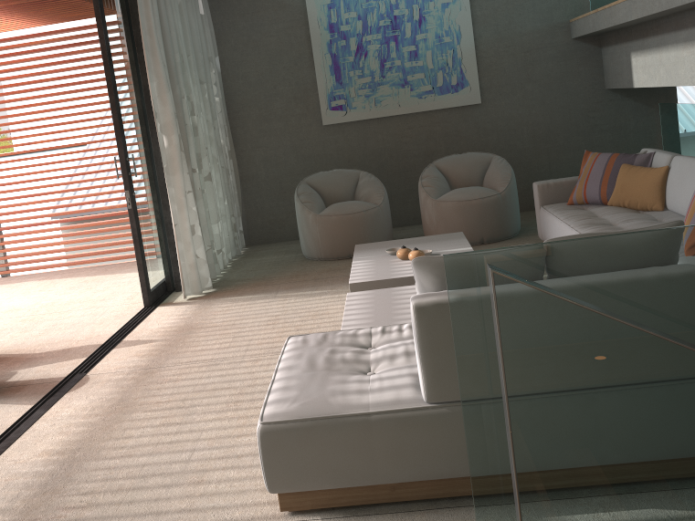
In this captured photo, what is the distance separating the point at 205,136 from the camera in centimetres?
763

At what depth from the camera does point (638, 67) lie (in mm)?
7426

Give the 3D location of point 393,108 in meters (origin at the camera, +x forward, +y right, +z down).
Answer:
(8.70, 0.50, -1.65)

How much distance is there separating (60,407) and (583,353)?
10.3 ft

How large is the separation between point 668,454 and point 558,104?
6744 mm

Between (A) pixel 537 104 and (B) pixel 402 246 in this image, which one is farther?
(A) pixel 537 104

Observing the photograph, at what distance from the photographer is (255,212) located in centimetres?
902

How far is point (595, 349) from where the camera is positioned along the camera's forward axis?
237 cm

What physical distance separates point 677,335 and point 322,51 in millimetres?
6824

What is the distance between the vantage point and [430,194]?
7.58 meters

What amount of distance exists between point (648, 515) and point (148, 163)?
5418 mm

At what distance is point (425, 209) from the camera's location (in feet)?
25.0

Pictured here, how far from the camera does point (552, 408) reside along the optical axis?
2413 mm

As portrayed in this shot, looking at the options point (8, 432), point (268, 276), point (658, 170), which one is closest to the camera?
point (8, 432)

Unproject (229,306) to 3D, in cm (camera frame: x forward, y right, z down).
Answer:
(634, -93, 36)

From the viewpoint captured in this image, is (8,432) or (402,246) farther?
(402,246)

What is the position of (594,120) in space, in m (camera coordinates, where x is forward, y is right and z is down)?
(8.67, 2.63, -1.49)

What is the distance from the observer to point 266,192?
897 centimetres

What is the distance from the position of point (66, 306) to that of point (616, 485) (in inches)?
231

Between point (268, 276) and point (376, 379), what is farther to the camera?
point (268, 276)

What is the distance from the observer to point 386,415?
2873 millimetres

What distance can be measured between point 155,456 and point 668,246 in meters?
2.41

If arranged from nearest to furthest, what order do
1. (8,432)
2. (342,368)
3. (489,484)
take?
(489,484)
(342,368)
(8,432)
